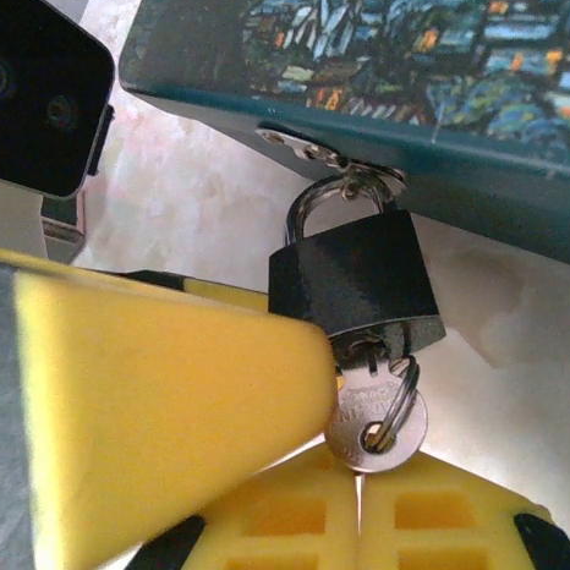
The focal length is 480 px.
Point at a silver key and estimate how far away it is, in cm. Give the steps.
Position in the image: (374, 398)
Edges: (371, 472), (385, 358)
Apparent size = √((385 − 371)² + (472 − 358)²) = 115 px
Actual size ≈ 1.9 cm
Distance from the camera = focal length × actual size ÷ apparent size = 480 × 1.9 ÷ 115 = 7.9 cm
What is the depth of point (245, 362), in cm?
6.1
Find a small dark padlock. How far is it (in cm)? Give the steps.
Position in the image: (354, 279)
Edges: (270, 295), (420, 251)
Apparent size = √((420 − 270)² + (295 − 251)²) = 156 px
Actual size ≈ 3.1 cm
Distance from the camera = focal length × actual size ÷ apparent size = 480 × 3.1 ÷ 156 = 9.5 cm
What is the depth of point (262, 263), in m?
0.198
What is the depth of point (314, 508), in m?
0.070
